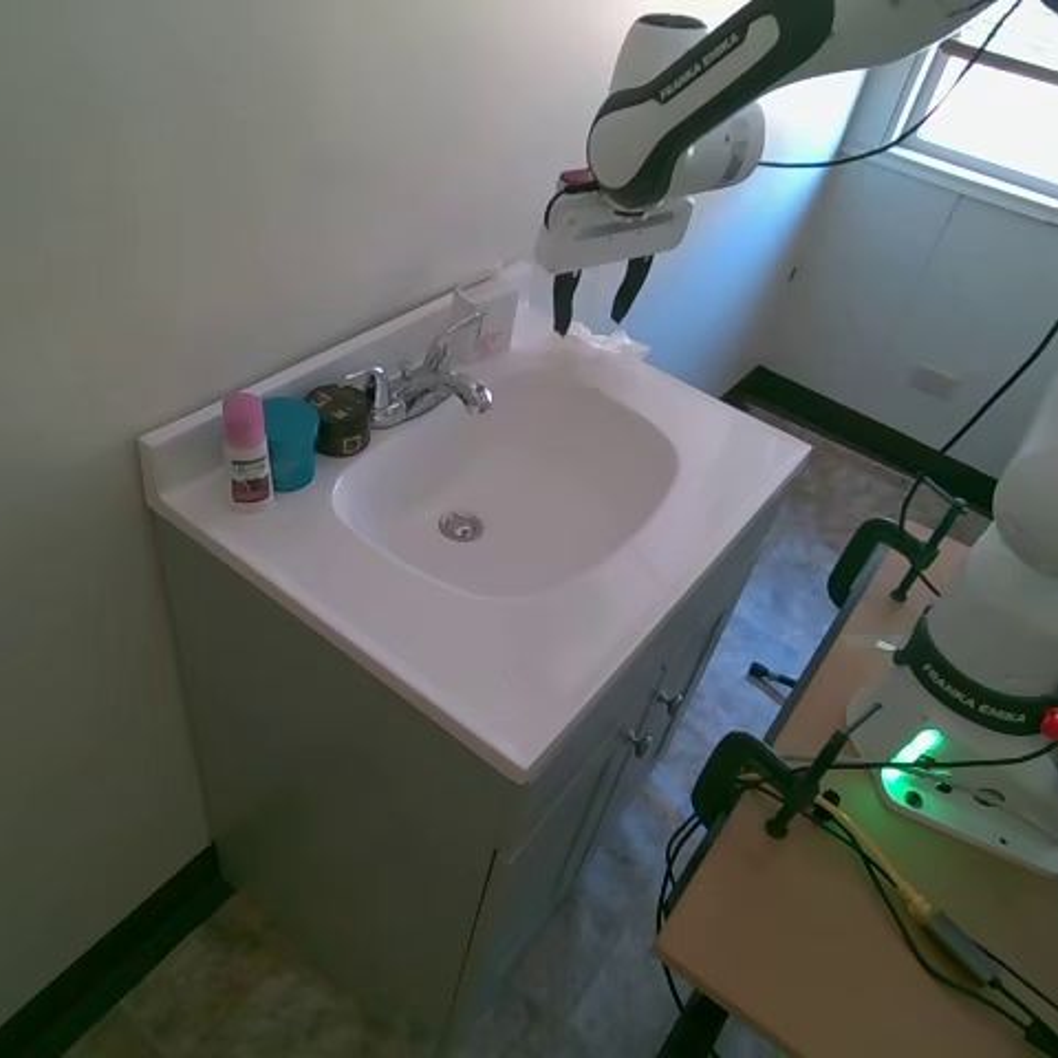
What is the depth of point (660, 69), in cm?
81.9
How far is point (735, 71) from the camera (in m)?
0.668
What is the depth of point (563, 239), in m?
0.927
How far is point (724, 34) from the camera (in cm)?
66.6
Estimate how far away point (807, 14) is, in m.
0.619
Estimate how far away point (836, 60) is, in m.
0.645
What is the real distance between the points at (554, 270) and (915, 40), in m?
0.410
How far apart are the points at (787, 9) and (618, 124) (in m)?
0.169
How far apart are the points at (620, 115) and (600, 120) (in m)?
0.024
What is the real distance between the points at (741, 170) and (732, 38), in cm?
17.4
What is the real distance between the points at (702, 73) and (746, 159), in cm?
14.6
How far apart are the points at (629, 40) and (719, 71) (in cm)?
19.1
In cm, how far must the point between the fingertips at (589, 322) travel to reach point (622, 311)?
4.4
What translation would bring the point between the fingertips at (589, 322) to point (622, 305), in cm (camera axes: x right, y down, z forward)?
4.1, -2.1, -0.3
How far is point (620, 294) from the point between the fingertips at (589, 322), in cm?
5.1
